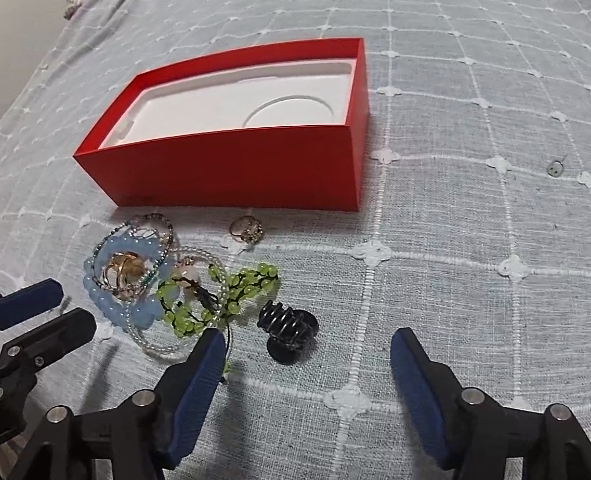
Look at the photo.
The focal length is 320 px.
Out of the ridged black hair clip at 286,324 and the red cardboard box at 237,171, which one is the farther away?
The red cardboard box
At what distance from the camera does pixel 392,80 appear? A rough figure will do.
Approx. 232 mm
what's the gap in depth from pixel 454,377 to pixel 159,57
A rough figure will do.
Approx. 297 mm
The ridged black hair clip at 286,324 from the red cardboard box at 237,171, distance? A rough figure will do.
Approx. 83 mm
Is pixel 435,414 more distant from the camera than 50 mm?
Yes
Find the distance between pixel 360,372 and the camera. A rough figure will do.
Approx. 126 mm
Depth of pixel 487,262 from the viewer? A rough figure will do.
Approx. 139 mm
Any idea how far pixel 435,414 is from pixel 454,377? A rough figure will do.
Approx. 16 mm
